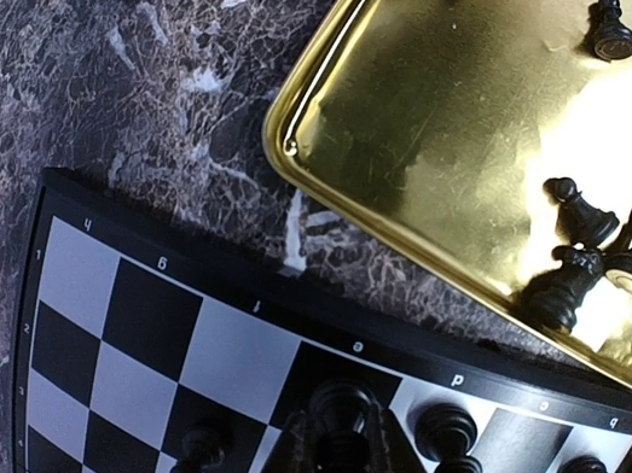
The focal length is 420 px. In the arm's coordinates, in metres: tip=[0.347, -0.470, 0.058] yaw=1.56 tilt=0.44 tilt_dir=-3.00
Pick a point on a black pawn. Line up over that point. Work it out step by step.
Black pawn: pixel (586, 223)
Where the gripper would land: (343, 427)
Error right in the image ≈ 0.076 m
Error up in the image ≈ 0.048 m
Image right, in the arm's axes = (cos(yaw), sin(yaw)) = (cos(1.56), sin(1.56)) = (0.011, 1.000)
Image up, in the arm's axes = (-sin(yaw), cos(yaw)) = (-1.000, 0.011)
Move = error right * image right + error up * image up = 0.076 * (0.011, 1.000) + 0.048 * (-1.000, 0.011) = (-0.047, 0.077) m
New position = tip + move = (0.347, -0.470) + (-0.047, 0.077) = (0.300, -0.393) m
Length of the move = sqrt((-0.047)^2 + 0.077^2) = 0.090 m
Lined up before moving (within 0.02 m)? 0.090 >= 0.02, so no
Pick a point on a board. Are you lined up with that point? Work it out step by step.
Board: pixel (154, 333)
Where the gripper would land: (343, 427)
Error right in the image ≈ -0.061 m
Error up in the image ≈ 0.016 m
Image right, in the arm's axes = (cos(yaw), sin(yaw)) = (cos(1.56), sin(1.56)) = (0.011, 1.000)
Image up, in the arm's axes = (-sin(yaw), cos(yaw)) = (-1.000, 0.011)
Move = error right * image right + error up * image up = -0.061 * (0.011, 1.000) + 0.016 * (-1.000, 0.011) = (-0.017, -0.061) m
New position = tip + move = (0.347, -0.470) + (-0.017, -0.061) = (0.330, -0.531) m
Length of the move = sqrt((-0.017)^2 + (-0.061)^2) = 0.063 m
Lined up (within 0.02 m)? 0.063 >= 0.02, so no
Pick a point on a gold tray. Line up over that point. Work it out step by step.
Gold tray: pixel (446, 91)
Where the gripper would land: (343, 427)
Error right in the image ≈ 0.032 m
Error up in the image ≈ 0.091 m
Image right, in the arm's axes = (cos(yaw), sin(yaw)) = (cos(1.56), sin(1.56)) = (0.011, 1.000)
Image up, in the arm's axes = (-sin(yaw), cos(yaw)) = (-1.000, 0.011)
Move = error right * image right + error up * image up = 0.032 * (0.011, 1.000) + 0.091 * (-1.000, 0.011) = (-0.091, 0.033) m
New position = tip + move = (0.347, -0.470) + (-0.091, 0.033) = (0.256, -0.437) m
Length of the move = sqrt((-0.091)^2 + 0.033^2) = 0.097 m
Lined up before moving (within 0.02 m)? 0.097 >= 0.02, so no
